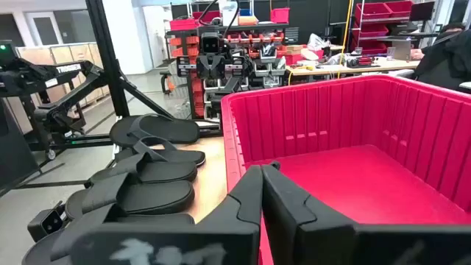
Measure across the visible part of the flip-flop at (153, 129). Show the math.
Physical size ≈ 28.7 cm
Edge pixels: (110, 132), (198, 127)
Apparent size = sqrt((198 - 110)^2 + (132 - 127)^2) = 88 px
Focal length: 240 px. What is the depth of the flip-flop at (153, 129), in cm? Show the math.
Depth = focal length * physical size / apparent size = 240 * 28.7 / 88 = 78.3 cm
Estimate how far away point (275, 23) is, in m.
2.16
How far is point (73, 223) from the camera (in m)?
0.43
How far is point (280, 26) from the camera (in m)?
2.17
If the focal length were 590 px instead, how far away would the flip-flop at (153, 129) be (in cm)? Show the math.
Depth = focal length * physical size / apparent size = 590 * 28.7 / 88 = 192.4 cm
